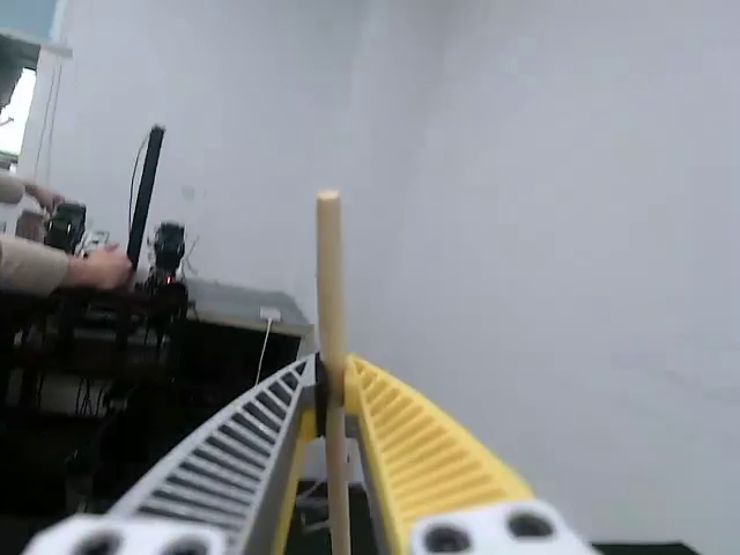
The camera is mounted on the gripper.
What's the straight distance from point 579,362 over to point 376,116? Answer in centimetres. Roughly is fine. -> That's roughly 97cm.
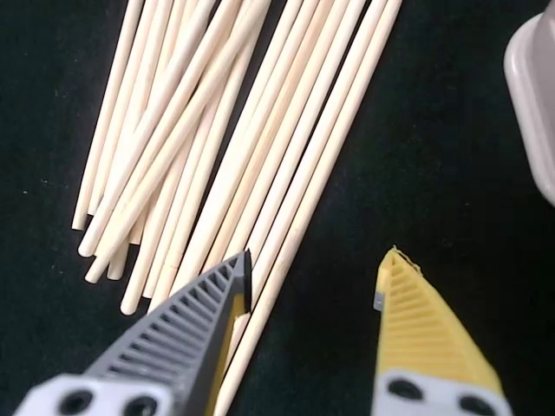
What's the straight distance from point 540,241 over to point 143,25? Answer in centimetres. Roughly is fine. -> That's roughly 17cm.
